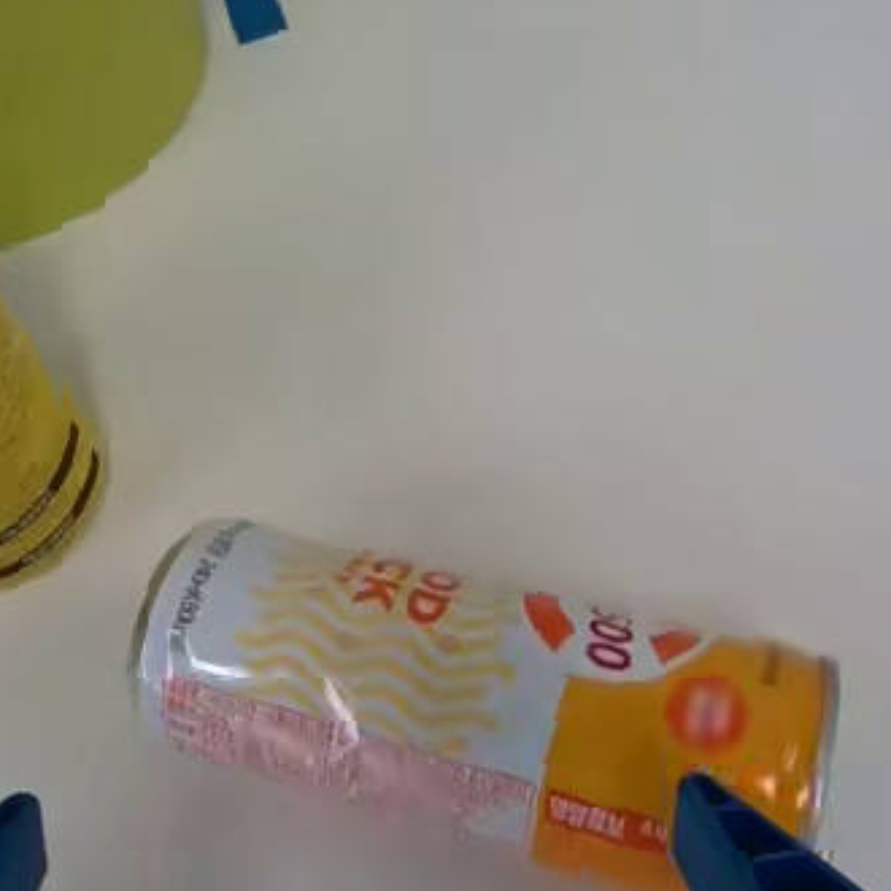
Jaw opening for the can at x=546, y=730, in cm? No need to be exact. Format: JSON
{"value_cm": 5}
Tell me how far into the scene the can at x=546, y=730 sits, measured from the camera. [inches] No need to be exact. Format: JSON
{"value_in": 7}
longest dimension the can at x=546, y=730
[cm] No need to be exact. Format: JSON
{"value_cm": 13}
